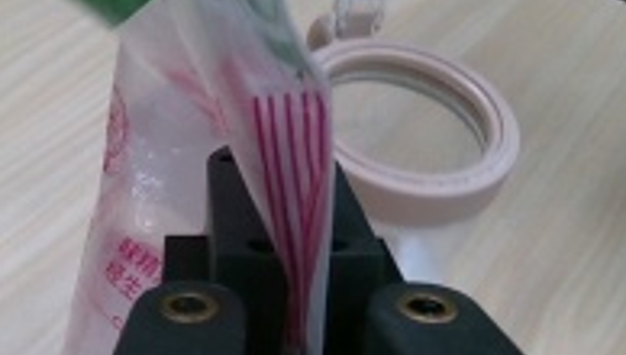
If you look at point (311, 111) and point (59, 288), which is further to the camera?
point (59, 288)

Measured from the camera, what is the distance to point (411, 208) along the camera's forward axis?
225mm

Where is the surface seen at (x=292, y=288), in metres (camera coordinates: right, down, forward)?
(-0.003, 0.014, 0.086)

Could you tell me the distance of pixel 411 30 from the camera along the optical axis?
1.479 feet

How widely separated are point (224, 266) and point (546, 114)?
1.195 ft

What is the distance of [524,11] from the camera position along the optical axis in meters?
0.491

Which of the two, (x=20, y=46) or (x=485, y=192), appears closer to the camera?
(x=485, y=192)

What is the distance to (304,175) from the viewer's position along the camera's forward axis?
0.274 ft

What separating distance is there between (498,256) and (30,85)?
0.246m

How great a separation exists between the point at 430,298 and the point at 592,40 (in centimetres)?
44.3

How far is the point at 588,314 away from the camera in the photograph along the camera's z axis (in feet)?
1.059

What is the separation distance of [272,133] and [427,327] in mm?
29

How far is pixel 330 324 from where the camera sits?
0.085m

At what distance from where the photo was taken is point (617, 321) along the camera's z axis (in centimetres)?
32.3

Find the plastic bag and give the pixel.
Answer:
(182,121)

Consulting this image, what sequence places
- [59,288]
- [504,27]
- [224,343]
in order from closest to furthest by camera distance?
1. [224,343]
2. [59,288]
3. [504,27]

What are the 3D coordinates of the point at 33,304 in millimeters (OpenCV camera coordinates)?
(-111, 51, 265)

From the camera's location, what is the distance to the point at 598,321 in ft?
1.054
